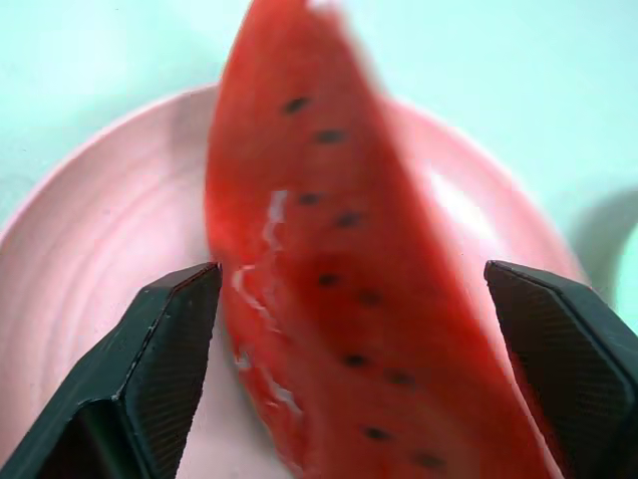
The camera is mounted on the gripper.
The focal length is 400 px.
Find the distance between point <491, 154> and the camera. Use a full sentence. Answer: The camera sees point <491, 154> at a depth of 20.6 centimeters.
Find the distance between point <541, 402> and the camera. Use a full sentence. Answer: The camera sees point <541, 402> at a depth of 7.8 centimeters.
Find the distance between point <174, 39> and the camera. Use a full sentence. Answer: The camera sees point <174, 39> at a depth of 16.8 centimeters.
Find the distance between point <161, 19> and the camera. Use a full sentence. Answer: The camera sees point <161, 19> at a depth of 17.0 centimeters.
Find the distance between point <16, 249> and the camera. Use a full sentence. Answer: The camera sees point <16, 249> at a depth of 10.9 centimeters.
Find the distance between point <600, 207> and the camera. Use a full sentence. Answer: The camera sees point <600, 207> at a depth of 21.0 centimeters.
